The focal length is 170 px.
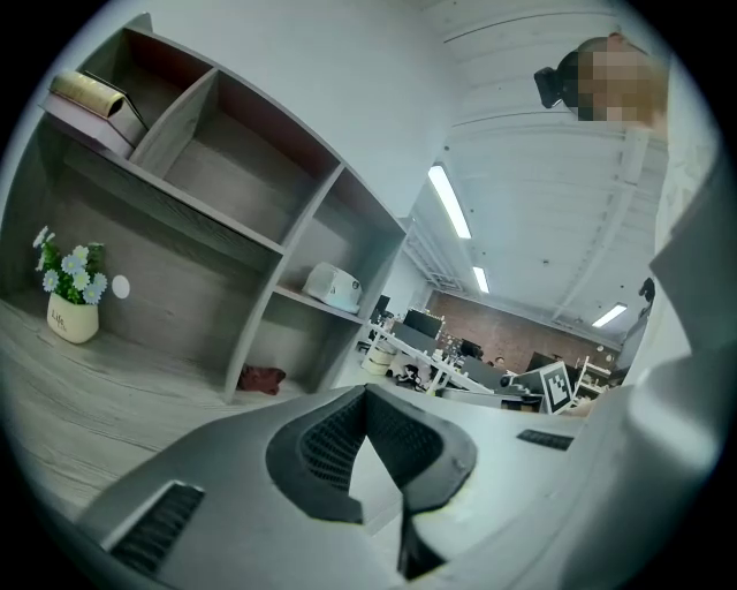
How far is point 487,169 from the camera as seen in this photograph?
1517 mm

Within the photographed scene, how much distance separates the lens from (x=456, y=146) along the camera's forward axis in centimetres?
145.2

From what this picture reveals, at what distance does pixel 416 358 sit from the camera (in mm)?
2984

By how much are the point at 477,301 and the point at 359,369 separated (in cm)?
415.9

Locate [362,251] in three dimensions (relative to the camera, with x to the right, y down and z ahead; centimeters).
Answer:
(-2.3, -14.1, 55.7)

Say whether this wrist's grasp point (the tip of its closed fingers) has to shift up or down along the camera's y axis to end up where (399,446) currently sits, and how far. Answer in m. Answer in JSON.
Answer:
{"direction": "down", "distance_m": 0.024}

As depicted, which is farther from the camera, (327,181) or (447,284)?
(447,284)

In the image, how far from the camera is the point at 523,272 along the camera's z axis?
283.7 cm

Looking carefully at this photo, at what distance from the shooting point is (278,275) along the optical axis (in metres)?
0.291

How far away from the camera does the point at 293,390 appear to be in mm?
451

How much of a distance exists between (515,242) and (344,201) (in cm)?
314.4

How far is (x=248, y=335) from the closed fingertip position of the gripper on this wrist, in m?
0.286

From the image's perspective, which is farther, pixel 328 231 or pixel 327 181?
pixel 328 231

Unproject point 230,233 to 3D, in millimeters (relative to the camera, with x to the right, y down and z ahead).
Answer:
(-294, -131, 301)

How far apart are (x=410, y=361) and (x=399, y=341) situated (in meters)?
0.739

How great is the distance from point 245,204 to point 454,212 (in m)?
2.187

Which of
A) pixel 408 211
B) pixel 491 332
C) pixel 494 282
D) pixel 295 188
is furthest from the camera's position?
pixel 491 332

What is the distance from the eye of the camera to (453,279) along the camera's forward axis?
4.420 meters

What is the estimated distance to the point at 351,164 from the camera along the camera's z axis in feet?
1.473

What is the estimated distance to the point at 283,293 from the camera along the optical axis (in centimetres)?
30.4

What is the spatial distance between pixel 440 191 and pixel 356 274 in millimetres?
1753

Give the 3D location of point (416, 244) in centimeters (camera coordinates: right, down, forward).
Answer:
(109.7, -117.0, 389.5)

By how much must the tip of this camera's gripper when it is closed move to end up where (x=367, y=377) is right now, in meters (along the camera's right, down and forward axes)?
(-0.031, 1.323, 2.618)

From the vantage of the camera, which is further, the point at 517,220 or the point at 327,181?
the point at 517,220

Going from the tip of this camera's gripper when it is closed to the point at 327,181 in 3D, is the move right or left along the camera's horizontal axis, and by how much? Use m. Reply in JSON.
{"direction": "left", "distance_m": 0.090}

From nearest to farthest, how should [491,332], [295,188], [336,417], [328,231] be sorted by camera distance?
1. [336,417]
2. [295,188]
3. [328,231]
4. [491,332]

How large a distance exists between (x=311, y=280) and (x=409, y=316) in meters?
2.548
